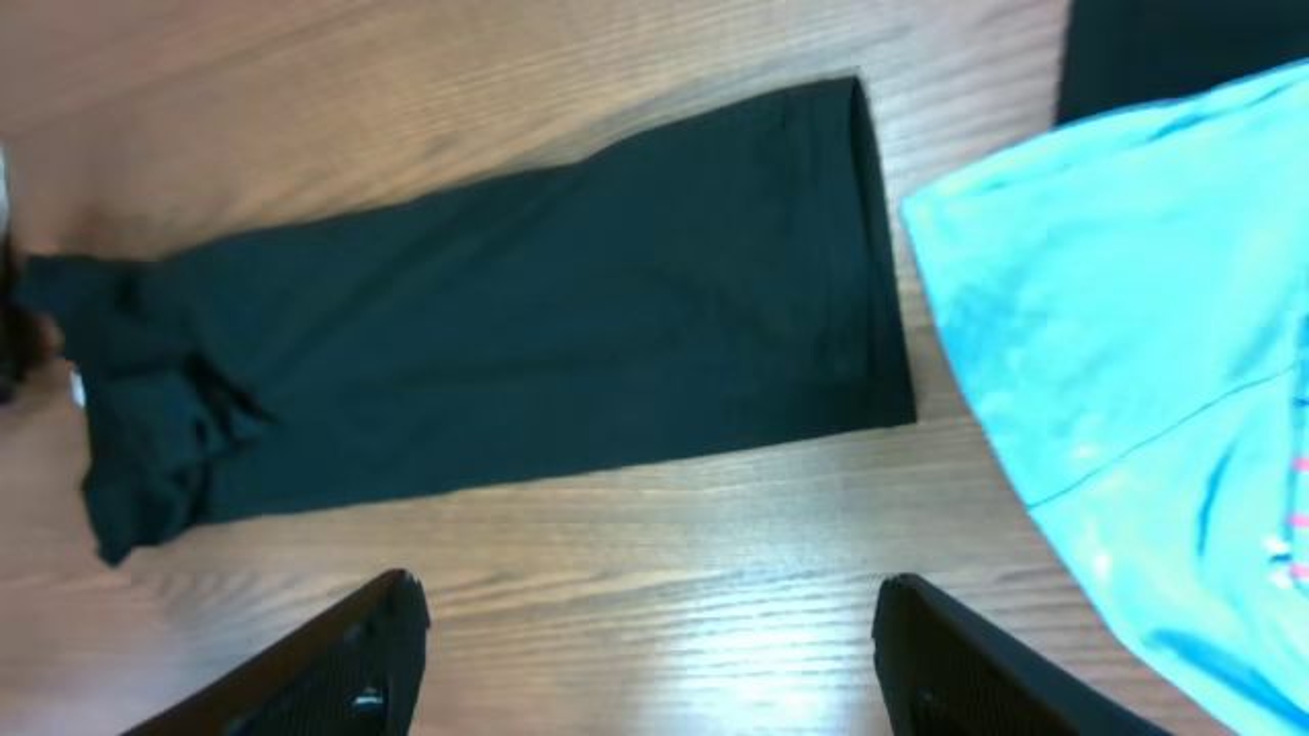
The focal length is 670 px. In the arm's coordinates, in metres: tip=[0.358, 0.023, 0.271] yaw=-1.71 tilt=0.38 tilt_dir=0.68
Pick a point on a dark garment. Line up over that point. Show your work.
Dark garment: at (1156, 50)
Going straight down, the gripper lands at: (795, 343)
Gap right in the picture: about 0.151 m
Gap up in the picture: about 0.139 m
Picture right, in the arm's axes = (cos(yaw), sin(yaw)) = (cos(-1.71), sin(-1.71)) = (-0.139, -0.990)
Picture up, in the arm's axes = (-sin(yaw), cos(yaw)) = (0.990, -0.139)
Move = gap right * picture right + gap up * picture up = 0.151 * (-0.139, -0.990) + 0.139 * (0.990, -0.139) = (0.117, -0.169) m
Target = tip + move = (0.358, 0.023) + (0.117, -0.169) = (0.475, -0.146) m
Distance to move = sqrt(0.117^2 + (-0.169)^2) = 0.206 m
Lined up already (within 0.02 m)? 0.206 >= 0.02, so no
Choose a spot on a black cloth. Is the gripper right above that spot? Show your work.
Black cloth: at (616, 309)
Going straight down, the gripper lands at: (795, 343)
Gap right in the picture: about -0.103 m
Gap up in the picture: about 0.015 m
Picture right, in the arm's axes = (cos(yaw), sin(yaw)) = (cos(-1.71), sin(-1.71)) = (-0.139, -0.990)
Picture up, in the arm's axes = (-sin(yaw), cos(yaw)) = (0.990, -0.139)
Move = gap right * picture right + gap up * picture up = -0.103 * (-0.139, -0.990) + 0.015 * (0.990, -0.139) = (0.029, 0.100) m
Target = tip + move = (0.358, 0.023) + (0.029, 0.100) = (0.387, 0.123) m
Distance to move = sqrt(0.029^2 + 0.100^2) = 0.104 m
Lined up (within 0.02 m)? 0.104 >= 0.02, so no
